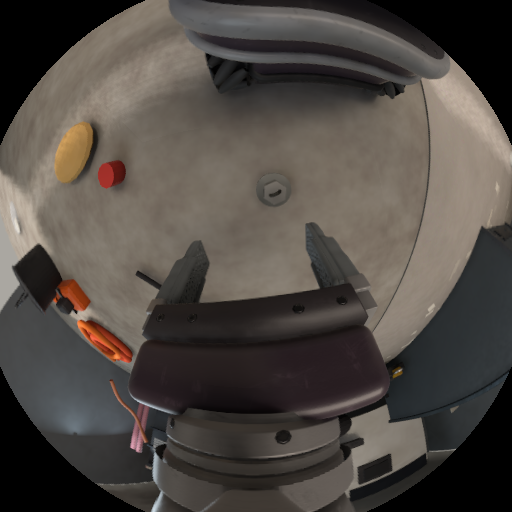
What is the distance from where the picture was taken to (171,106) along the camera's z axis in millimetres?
237

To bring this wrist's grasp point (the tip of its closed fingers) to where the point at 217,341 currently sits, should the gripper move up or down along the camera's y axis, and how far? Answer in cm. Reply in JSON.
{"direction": "down", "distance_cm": 4.2}

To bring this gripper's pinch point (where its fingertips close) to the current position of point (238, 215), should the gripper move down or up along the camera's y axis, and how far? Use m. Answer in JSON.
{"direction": "up", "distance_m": 0.088}

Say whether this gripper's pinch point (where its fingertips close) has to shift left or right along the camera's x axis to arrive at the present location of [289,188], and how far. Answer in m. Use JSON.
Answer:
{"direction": "right", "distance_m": 0.077}

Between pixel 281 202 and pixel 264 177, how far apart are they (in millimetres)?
70

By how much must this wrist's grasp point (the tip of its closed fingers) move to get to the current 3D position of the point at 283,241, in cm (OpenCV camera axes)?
(7.4, -2.8, 28.4)

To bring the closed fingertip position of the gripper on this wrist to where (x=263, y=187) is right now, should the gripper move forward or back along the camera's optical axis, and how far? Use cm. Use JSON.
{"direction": "forward", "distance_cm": 19.8}

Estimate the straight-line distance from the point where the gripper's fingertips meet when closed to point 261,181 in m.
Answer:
0.244

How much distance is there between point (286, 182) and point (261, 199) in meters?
0.069

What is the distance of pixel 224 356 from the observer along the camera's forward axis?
0.047 m

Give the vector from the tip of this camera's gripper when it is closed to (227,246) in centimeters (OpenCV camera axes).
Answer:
(-7.5, -1.5, 29.5)

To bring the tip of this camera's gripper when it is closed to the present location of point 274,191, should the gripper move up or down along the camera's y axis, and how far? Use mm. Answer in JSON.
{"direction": "up", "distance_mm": 123}

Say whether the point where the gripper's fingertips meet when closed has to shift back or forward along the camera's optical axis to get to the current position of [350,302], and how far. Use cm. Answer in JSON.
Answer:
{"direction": "back", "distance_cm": 9.7}

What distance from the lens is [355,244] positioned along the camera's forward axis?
43.8cm

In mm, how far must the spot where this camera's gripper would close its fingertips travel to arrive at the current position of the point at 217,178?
267

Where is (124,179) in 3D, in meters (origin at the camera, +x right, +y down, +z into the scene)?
(-0.359, -0.209, 0.326)

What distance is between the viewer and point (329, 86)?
20.8 cm

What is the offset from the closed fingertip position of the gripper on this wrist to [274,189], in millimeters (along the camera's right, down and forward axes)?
(40, -127, 174)

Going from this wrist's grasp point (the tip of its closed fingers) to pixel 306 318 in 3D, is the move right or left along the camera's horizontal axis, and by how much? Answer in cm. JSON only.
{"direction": "right", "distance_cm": 2.0}
